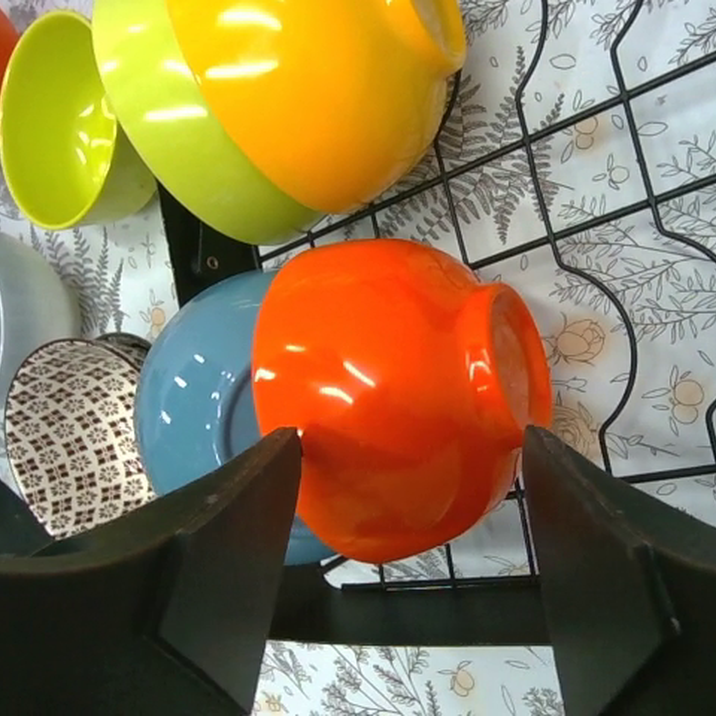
L/R offset to the red-orange bowl at [385, 410] from the tips?
6 millimeters to the left
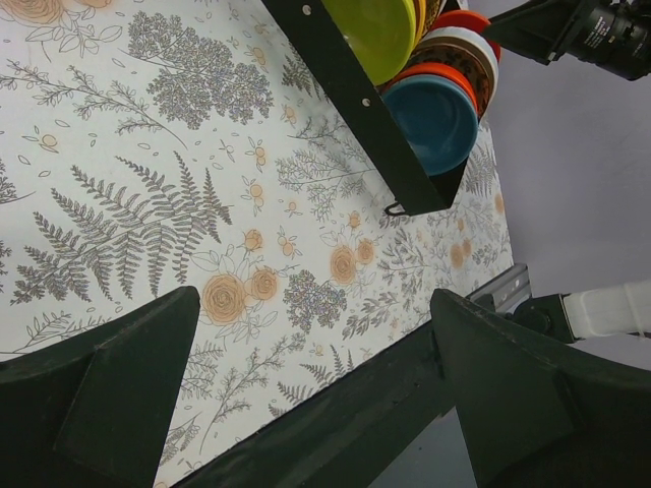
L/R offset to the blue bowl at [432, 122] from the tips?
[A] 128 millimeters to the left [B] 128 millimeters to the right
B
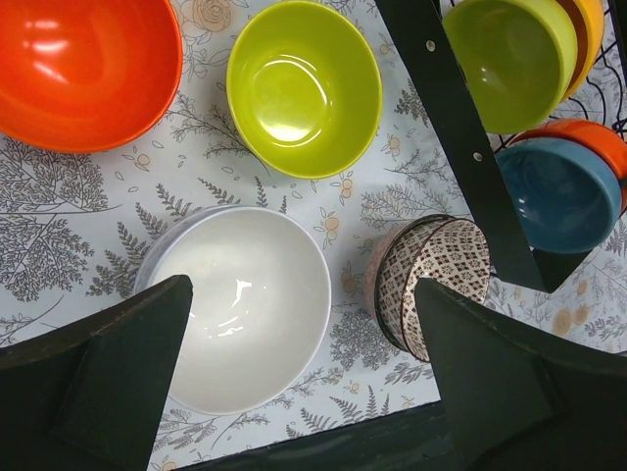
L/R offset to the white bowl at [246, 304] from the tips?
[A] 40 millimeters to the right [B] 40 millimeters to the left
B
